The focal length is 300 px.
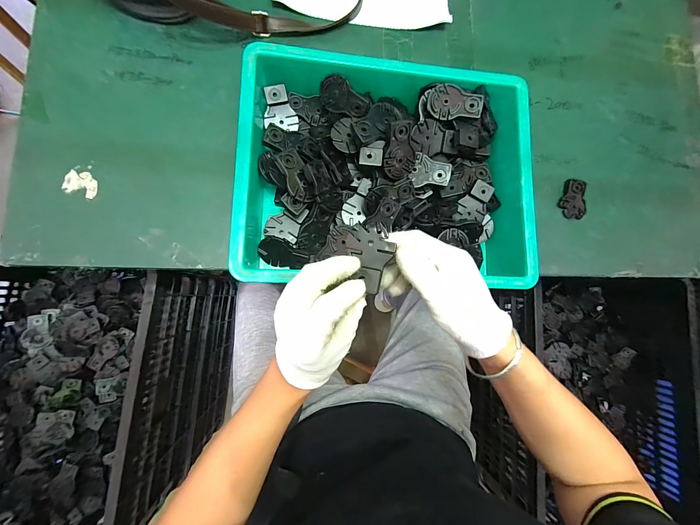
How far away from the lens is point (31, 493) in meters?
0.55

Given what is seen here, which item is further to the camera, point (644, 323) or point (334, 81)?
point (644, 323)

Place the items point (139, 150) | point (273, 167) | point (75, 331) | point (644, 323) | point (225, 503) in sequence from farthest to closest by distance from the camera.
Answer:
point (644, 323), point (75, 331), point (139, 150), point (273, 167), point (225, 503)

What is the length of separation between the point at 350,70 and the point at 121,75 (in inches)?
11.54

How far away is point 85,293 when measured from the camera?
1.966ft

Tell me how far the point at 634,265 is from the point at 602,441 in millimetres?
299

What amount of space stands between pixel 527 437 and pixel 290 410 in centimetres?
24.6

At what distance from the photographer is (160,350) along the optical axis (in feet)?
1.80

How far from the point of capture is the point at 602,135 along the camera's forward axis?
0.47 metres

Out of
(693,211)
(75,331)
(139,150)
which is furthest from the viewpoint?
(75,331)

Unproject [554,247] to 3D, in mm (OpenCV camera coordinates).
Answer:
(303, -22, 441)

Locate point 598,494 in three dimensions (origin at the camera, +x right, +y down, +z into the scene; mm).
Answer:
(226, 211, 271)

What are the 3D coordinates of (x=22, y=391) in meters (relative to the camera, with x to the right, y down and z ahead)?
(-0.601, 0.236, 0.545)

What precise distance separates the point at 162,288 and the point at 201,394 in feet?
1.24

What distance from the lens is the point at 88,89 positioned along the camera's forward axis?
369 mm

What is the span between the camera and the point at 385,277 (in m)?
0.28

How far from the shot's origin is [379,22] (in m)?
0.44

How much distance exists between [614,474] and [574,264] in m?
0.27

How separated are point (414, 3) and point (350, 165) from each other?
0.29m

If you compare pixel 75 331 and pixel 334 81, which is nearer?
pixel 334 81

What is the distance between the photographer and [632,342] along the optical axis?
713 mm

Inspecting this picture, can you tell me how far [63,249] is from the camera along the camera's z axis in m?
0.35

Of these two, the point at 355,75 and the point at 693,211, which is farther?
the point at 693,211
